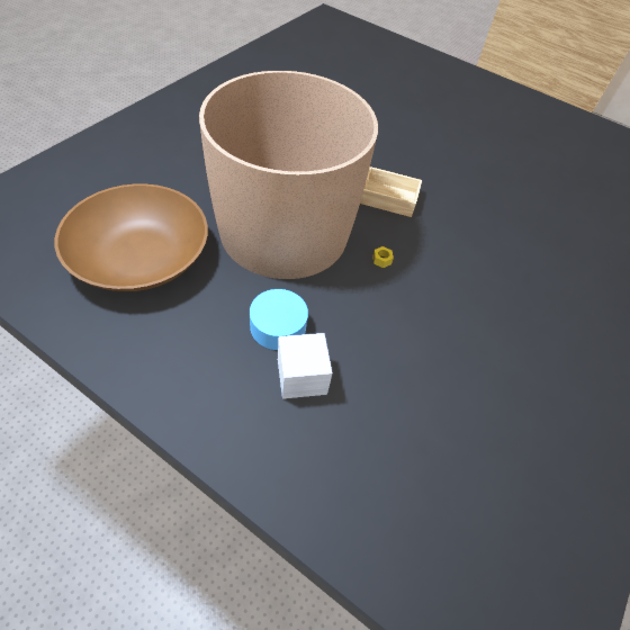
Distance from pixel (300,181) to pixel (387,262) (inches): 6.4in
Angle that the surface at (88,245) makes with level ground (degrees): 36 deg
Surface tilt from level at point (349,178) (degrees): 89 deg
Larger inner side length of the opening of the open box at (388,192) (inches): 2.4in
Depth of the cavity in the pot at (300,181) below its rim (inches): 5.2in
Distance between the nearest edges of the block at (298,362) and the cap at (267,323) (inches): 0.4in
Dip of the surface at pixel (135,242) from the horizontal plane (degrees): 0 deg
